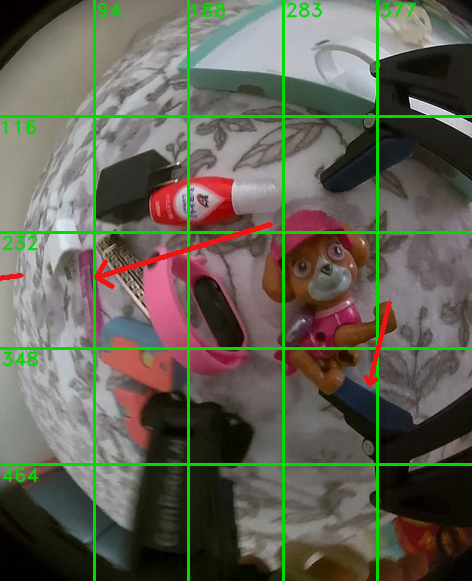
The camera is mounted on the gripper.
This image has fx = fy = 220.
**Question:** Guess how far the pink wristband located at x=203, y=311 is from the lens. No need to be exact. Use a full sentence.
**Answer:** Measured from the camera, the pink wristband located at x=203, y=311 is 12 centimetres away.

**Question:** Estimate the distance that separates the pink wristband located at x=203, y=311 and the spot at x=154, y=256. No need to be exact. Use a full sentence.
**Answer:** The pink wristband located at x=203, y=311 and the spot at x=154, y=256 are 4 centimetres apart.

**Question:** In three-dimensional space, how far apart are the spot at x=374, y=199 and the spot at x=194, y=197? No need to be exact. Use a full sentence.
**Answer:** The spot at x=374, y=199 and the spot at x=194, y=197 sit about 10 centimetres from each other.

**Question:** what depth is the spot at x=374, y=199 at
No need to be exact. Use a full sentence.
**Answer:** The depth of the spot at x=374, y=199 is 10 centimetres.

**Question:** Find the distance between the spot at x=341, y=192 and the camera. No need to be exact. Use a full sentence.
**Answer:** In camera coordinates, the spot at x=341, y=192 has a depth of 11 centimetres.

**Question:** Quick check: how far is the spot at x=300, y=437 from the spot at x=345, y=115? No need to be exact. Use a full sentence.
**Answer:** As the crow flies, the spot at x=300, y=437 to the spot at x=345, y=115 is 20 centimetres.

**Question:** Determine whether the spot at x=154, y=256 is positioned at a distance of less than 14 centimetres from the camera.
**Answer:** Yes.

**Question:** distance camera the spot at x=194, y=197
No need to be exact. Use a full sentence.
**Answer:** The spot at x=194, y=197 has a depth from the camera of 11 centimetres.

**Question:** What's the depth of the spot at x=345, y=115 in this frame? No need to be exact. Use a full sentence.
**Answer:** In camera coordinates, the spot at x=345, y=115 has a depth of 10 centimetres.

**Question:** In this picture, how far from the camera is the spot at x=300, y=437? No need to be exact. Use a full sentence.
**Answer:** The distance between the lens and the spot at x=300, y=437 is 11 centimetres.

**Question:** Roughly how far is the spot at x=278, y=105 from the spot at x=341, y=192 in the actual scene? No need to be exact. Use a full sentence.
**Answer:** The Euclidean distance from the spot at x=278, y=105 to the spot at x=341, y=192 measures 8 centimetres.

